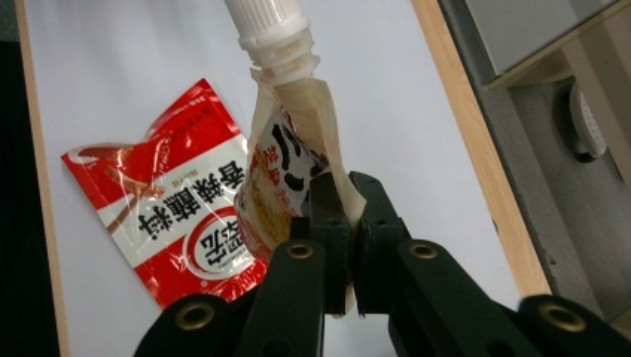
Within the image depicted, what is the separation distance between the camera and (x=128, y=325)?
27.0 cm

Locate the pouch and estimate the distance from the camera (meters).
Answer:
(287,167), 0.129 meters

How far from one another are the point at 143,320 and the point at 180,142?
6.32 inches

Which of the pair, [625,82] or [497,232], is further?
[625,82]

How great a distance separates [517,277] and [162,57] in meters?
0.549

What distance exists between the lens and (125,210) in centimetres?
28.2

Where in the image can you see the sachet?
(174,204)

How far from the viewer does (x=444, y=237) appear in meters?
0.415

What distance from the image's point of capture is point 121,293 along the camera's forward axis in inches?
10.80

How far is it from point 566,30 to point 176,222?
4.886 feet

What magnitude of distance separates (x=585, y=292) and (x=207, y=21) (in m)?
1.751

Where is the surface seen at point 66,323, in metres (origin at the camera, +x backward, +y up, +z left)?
(-0.256, -0.116, 0.198)

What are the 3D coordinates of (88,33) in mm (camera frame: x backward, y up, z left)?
(-324, 146, 229)

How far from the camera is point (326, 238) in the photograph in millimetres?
78

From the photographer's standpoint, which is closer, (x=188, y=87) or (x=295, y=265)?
(x=295, y=265)

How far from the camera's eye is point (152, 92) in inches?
13.02

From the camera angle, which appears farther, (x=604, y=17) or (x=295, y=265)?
(x=604, y=17)

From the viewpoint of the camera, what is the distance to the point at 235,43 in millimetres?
383

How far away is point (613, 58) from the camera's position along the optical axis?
1.098 meters
